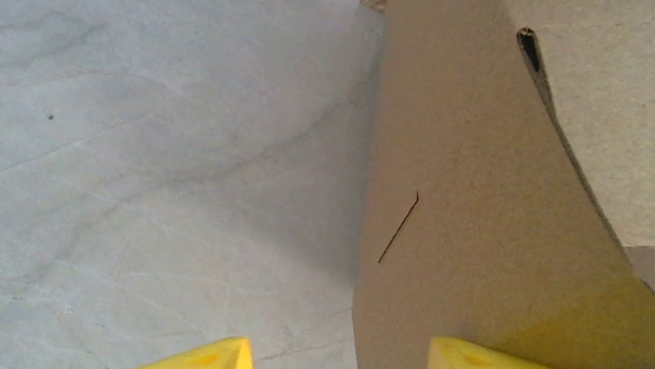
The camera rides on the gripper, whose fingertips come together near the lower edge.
Work out where to send the fingers, relative to themselves, to reach the cardboard at (477, 189). 31mm right, 32mm up, 20mm forward
